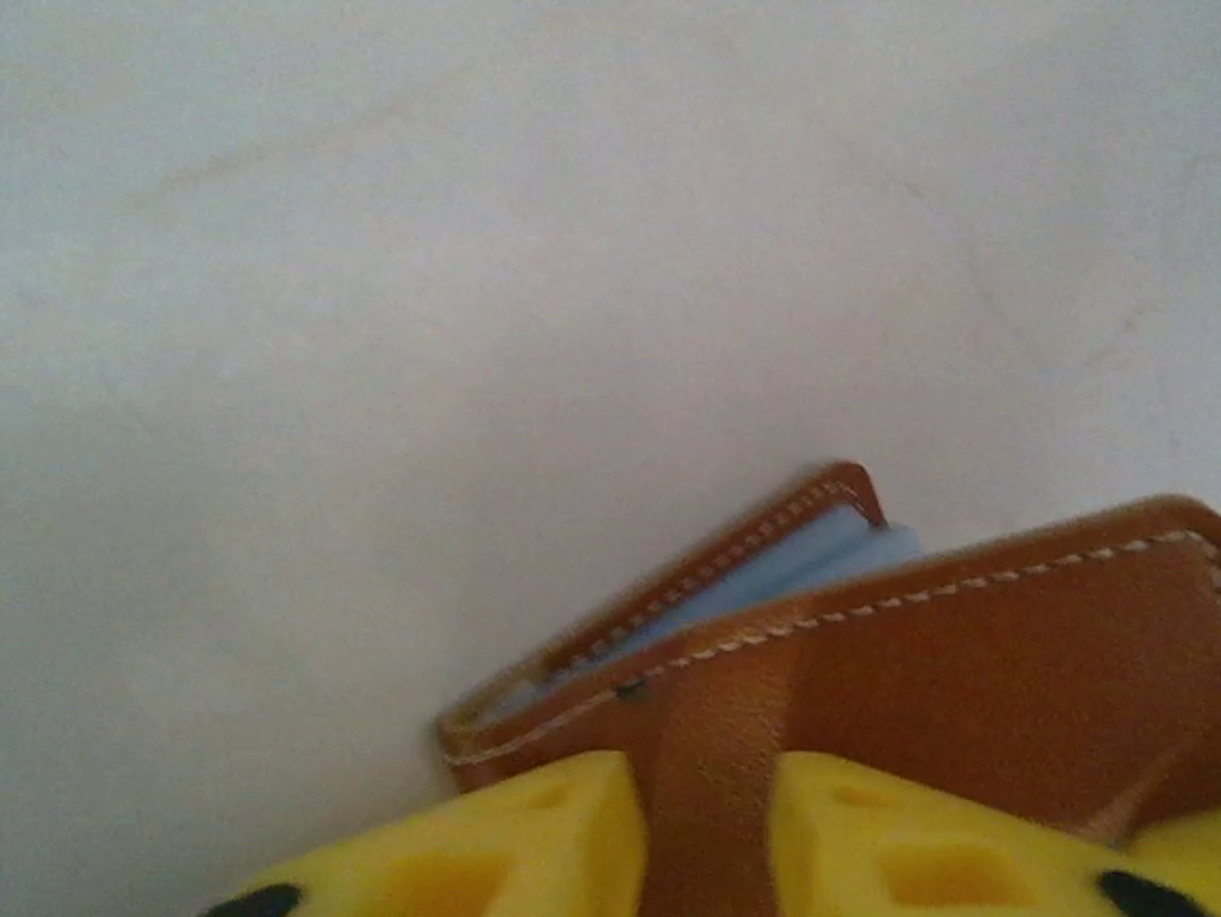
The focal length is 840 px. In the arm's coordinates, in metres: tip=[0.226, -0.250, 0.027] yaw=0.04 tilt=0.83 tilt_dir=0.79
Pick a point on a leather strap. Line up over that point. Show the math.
Leather strap: pixel (713, 709)
Going straight down, the gripper lands at: (695, 795)
Offset right in the image ≈ -0.001 m
Offset up in the image ≈ 0.010 m
Image right, in the arm's axes = (cos(yaw), sin(yaw)) = (cos(0.04), sin(0.04)) = (0.999, 0.040)
Image up, in the arm's axes = (-sin(yaw), cos(yaw)) = (-0.040, 0.999)
Move = offset right * image right + offset up * image up = -0.001 * (0.999, 0.040) + 0.010 * (-0.040, 0.999) = (-0.001, 0.010) m
Target = tip + move = (0.226, -0.250) + (-0.001, 0.010) = (0.225, -0.240) m
Length of the move = sqrt((-0.001)^2 + 0.010^2) = 0.010 m
Already lined up (within 0.02 m)? 0.010 < 0.02, so yes
